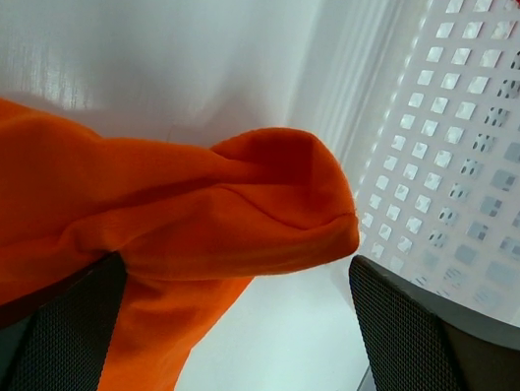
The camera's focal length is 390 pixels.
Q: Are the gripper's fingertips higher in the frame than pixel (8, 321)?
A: yes
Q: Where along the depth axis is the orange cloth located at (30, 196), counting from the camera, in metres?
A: 0.12m
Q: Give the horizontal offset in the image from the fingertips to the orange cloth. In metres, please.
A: left 0.06m
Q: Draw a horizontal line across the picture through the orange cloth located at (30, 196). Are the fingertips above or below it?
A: below
